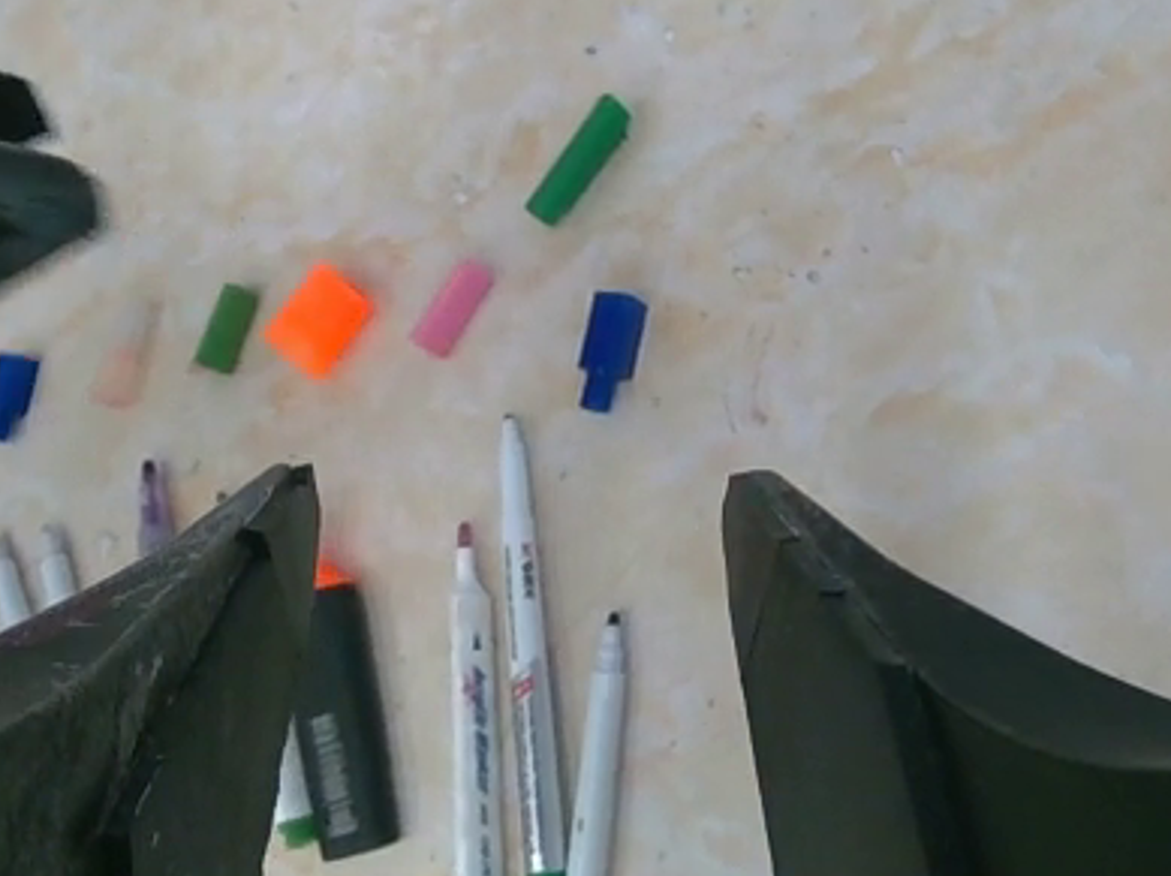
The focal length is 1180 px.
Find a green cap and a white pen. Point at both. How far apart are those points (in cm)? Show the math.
Green cap: pixel (597, 139), depth ≈ 34.9 cm
White pen: pixel (597, 790), depth ≈ 29.8 cm
Gap in the image plane ≈ 17.3 cm
Depth gap = 34.9 - 29.8 = 5.1 cm
Total distance = sqrt(gap in the image plane^2 + depth gap^2) = sqrt(17.3^2 + 5.1^2) = 18.0 cm
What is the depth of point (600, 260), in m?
0.350
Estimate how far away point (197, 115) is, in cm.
44.8
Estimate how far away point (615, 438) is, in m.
0.332
